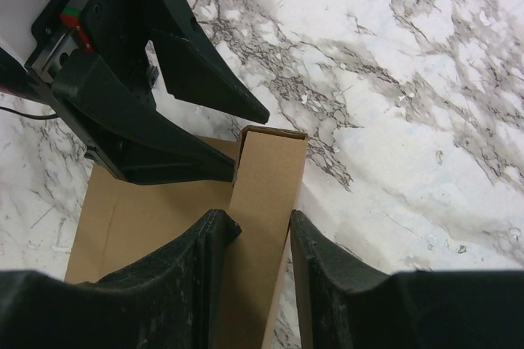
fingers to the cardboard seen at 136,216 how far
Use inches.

About 6.8 inches from the cardboard seen at 136,216.

